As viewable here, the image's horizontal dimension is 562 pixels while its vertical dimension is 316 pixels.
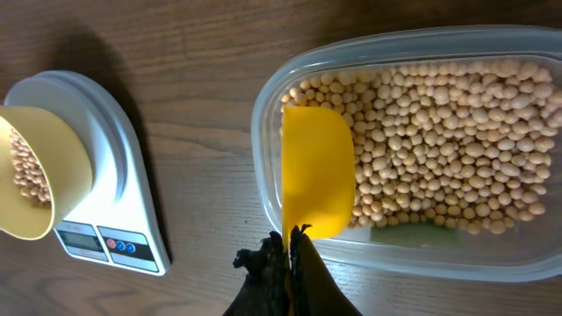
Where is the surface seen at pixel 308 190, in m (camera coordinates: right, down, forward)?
(0.012, 0.013, 0.109)

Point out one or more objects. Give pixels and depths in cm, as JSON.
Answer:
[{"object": "tub", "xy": [505, 255], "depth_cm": 14.0}, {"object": "yellow scoop", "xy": [316, 181], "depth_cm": 11.0}, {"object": "scale", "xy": [106, 193], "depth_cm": 26.5}]

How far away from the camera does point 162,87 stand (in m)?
0.25

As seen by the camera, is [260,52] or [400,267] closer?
[400,267]

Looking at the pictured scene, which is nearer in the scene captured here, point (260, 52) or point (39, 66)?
point (260, 52)

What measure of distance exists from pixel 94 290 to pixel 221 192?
281 mm

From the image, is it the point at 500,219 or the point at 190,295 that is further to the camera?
the point at 190,295

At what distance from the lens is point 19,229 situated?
252mm

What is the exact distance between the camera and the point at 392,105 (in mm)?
153

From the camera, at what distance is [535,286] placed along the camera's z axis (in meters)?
0.20

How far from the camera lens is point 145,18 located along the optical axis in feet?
0.77

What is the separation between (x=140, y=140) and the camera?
0.28 metres

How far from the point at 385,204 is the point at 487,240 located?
54 mm

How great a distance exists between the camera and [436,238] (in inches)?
6.21

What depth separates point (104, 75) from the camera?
26.7 cm

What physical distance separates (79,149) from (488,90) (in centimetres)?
29.2

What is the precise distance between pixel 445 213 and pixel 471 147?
0.136ft

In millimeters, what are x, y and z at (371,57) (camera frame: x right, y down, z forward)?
(44, -47, 134)
